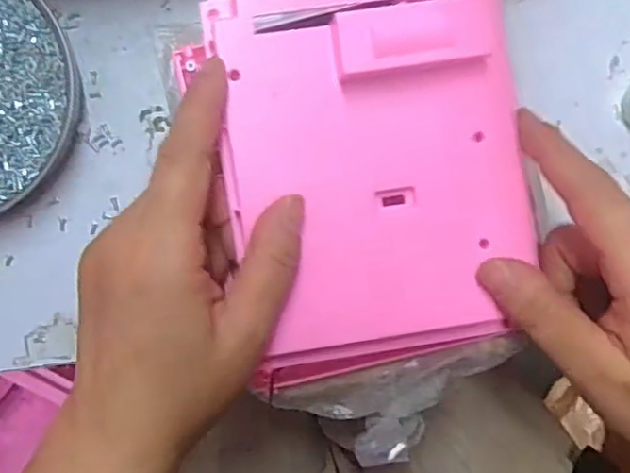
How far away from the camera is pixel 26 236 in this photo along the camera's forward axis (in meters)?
0.34

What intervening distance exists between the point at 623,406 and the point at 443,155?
0.386ft

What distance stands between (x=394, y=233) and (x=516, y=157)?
0.06 m

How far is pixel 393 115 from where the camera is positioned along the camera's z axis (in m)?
0.27

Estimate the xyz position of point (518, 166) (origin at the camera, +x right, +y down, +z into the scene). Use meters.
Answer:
(0.084, -0.029, 0.278)

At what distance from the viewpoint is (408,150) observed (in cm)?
27.1

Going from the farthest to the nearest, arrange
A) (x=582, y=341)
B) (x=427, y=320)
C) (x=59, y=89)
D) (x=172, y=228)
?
(x=59, y=89) > (x=427, y=320) > (x=582, y=341) > (x=172, y=228)

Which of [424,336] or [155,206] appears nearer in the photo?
[155,206]

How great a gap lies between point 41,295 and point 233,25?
0.626 ft

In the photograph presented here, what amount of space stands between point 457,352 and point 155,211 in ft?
0.52

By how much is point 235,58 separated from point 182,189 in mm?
65

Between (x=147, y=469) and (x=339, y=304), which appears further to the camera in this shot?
(x=339, y=304)

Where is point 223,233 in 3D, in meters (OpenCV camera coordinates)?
(-0.040, -0.001, 0.275)

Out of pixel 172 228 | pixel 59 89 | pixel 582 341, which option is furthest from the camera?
pixel 59 89

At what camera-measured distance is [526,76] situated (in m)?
0.34

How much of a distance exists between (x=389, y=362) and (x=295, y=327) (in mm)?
60

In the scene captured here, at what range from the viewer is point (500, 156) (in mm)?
276

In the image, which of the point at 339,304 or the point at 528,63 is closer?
the point at 339,304

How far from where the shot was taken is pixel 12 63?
32.1 cm

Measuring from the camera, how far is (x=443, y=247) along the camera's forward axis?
0.28 metres

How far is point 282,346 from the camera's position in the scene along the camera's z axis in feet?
0.87

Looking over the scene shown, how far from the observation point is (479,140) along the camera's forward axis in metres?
0.27

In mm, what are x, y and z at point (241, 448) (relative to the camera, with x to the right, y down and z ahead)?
(-48, 138, 415)
